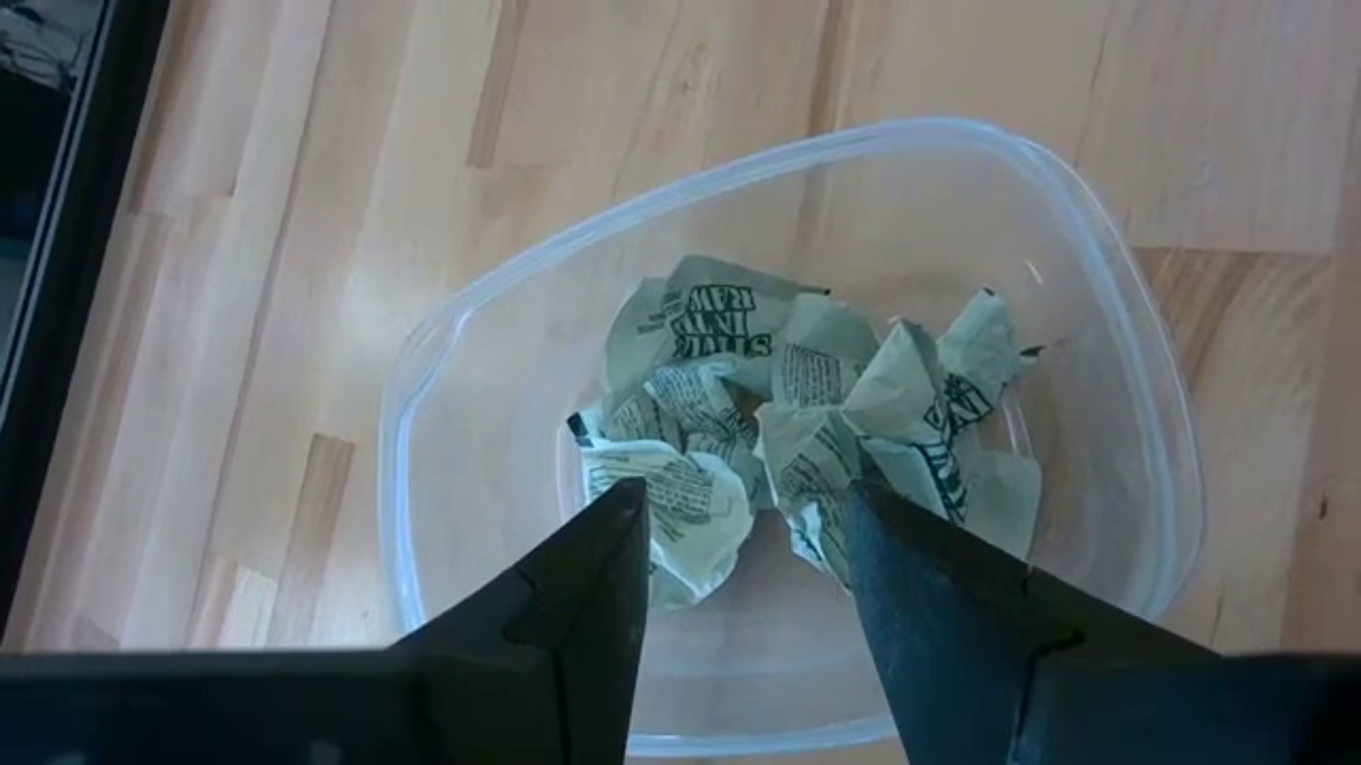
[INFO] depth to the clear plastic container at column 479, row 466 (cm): 20.1
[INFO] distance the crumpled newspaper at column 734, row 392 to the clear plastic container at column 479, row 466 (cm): 9.3
